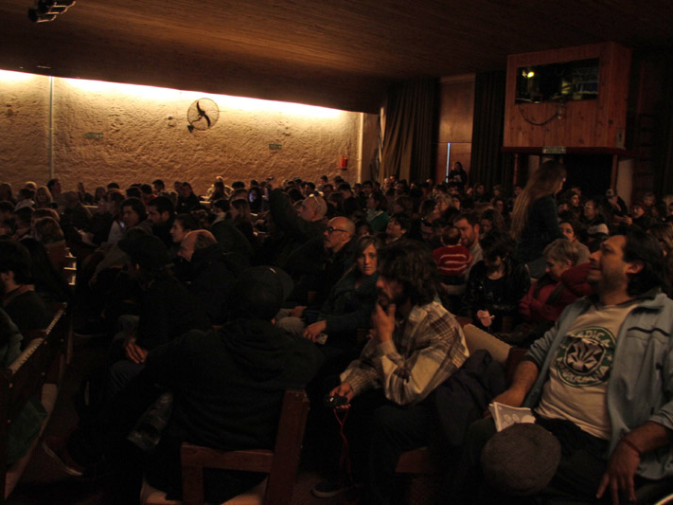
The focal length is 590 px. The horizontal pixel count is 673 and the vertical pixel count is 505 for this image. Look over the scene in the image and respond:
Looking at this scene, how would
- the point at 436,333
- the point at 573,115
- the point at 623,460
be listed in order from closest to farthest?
the point at 623,460, the point at 436,333, the point at 573,115

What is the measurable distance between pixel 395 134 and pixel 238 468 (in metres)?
14.8

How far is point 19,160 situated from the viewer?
13108 mm

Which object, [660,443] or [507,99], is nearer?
[660,443]

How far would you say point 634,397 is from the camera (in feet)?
6.60

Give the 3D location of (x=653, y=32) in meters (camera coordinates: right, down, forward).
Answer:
(5.03, -3.48, 9.29)

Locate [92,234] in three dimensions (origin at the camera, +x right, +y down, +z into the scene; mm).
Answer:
(-2878, -212, 7031)

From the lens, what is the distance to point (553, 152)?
10733mm

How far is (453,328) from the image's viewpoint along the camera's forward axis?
8.16 ft

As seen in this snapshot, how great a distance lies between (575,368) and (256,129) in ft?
47.6

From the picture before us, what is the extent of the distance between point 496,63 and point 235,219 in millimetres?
8253

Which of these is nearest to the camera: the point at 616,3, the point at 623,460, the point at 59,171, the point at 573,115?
the point at 623,460

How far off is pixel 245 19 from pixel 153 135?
5.98m

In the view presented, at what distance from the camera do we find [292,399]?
1992 mm

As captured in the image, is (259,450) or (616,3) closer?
(259,450)

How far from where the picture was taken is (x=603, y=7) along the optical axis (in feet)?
26.1

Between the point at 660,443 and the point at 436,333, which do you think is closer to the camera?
the point at 660,443

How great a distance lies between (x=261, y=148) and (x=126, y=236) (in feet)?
39.7

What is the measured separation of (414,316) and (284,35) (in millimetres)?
8896

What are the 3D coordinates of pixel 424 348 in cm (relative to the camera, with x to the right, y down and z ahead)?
(37, 40, 246)

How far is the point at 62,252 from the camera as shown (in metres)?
4.95

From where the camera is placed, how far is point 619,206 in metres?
9.83

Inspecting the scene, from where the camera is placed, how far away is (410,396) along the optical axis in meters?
2.37
